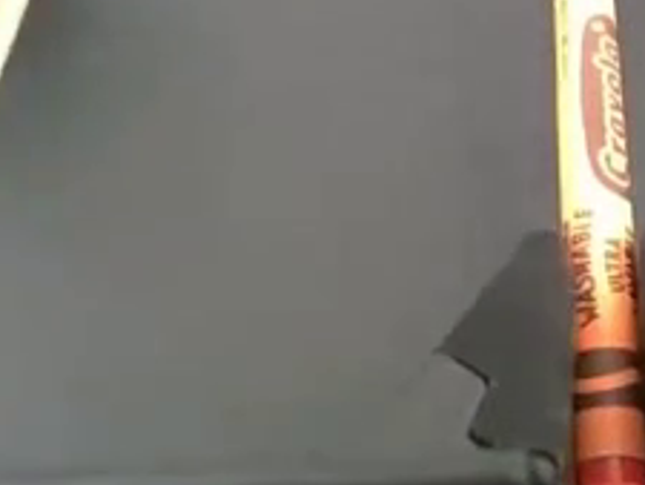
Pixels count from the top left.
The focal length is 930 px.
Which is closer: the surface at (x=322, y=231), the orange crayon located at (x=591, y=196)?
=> the orange crayon located at (x=591, y=196)
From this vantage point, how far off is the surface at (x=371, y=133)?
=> approx. 17.9 centimetres
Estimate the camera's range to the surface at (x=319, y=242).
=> approx. 17.4 centimetres
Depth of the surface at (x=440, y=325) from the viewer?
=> approx. 16.6 centimetres
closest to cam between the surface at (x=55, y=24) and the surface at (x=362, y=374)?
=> the surface at (x=362, y=374)
